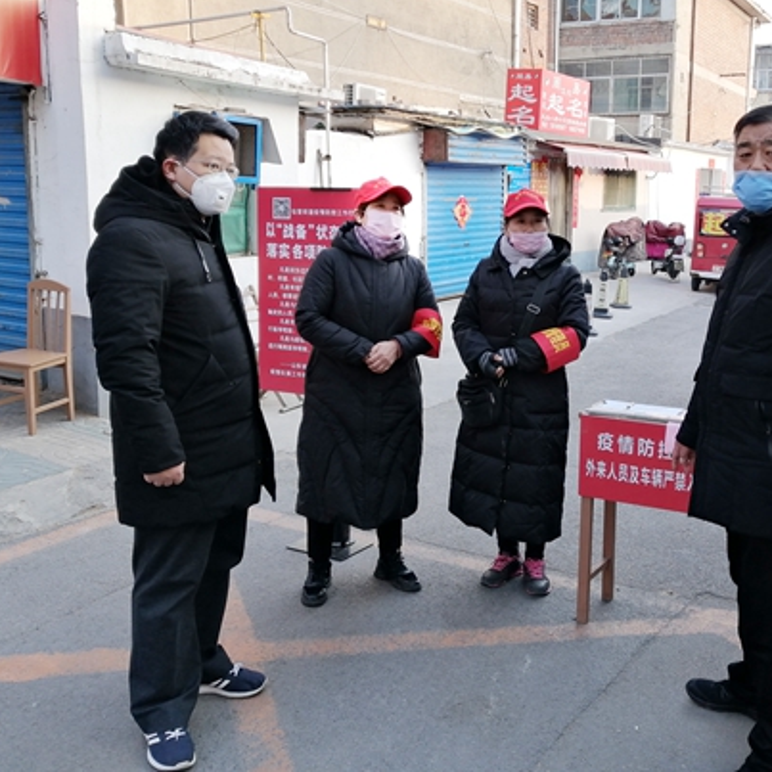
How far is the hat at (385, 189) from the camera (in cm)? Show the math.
Endpoints: (354, 197), (411, 194)
Real span ~ 21.1 cm
Span in the image = sqrt((411 - 354)**2 + (197 - 194)**2) = 57 px
Focal length ~ 900 px
Distance = focal length * real span / span in the image = 900 * 21.1 / 57 = 333.2 cm
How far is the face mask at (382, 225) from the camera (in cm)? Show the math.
Endpoints: (361, 221), (403, 221)
Real span ~ 15.3 cm
Span in the image = 403 - 361 = 42 px
Distance = focal length * real span / span in the image = 900 * 15.3 / 42 = 327.9 cm
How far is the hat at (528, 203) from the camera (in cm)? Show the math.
Endpoints: (503, 208), (547, 204)
Real span ~ 16.3 cm
Span in the image = sqrt((547 - 503)**2 + (208 - 204)**2) = 44 px
Distance = focal length * real span / span in the image = 900 * 16.3 / 44 = 333.4 cm
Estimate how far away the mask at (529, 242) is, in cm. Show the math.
Endpoints: (510, 244), (551, 244)
Real span ~ 15.3 cm
Span in the image = 551 - 510 = 41 px
Distance = focal length * real span / span in the image = 900 * 15.3 / 41 = 335.9 cm
